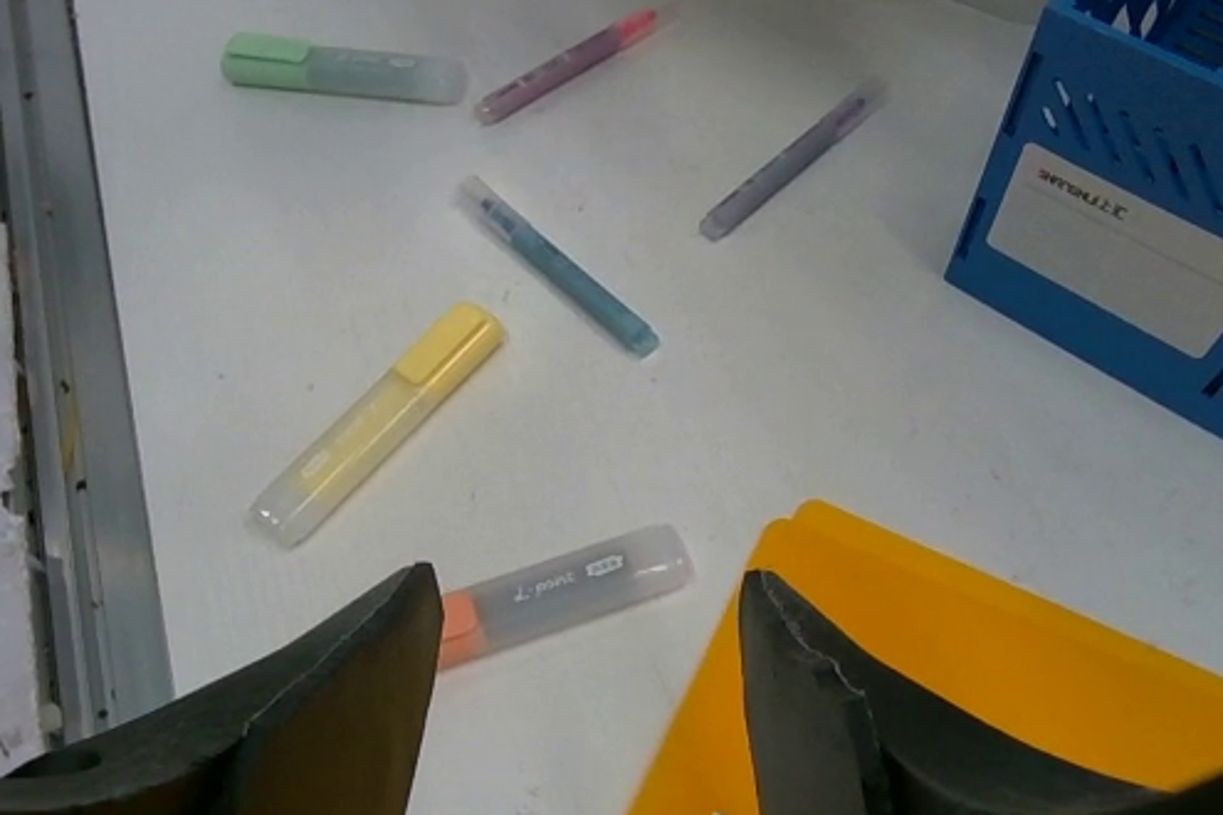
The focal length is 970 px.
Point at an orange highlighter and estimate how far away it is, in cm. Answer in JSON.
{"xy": [596, 581], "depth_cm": 33.6}
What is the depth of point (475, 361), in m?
0.379
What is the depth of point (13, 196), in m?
0.456
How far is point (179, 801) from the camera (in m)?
0.065
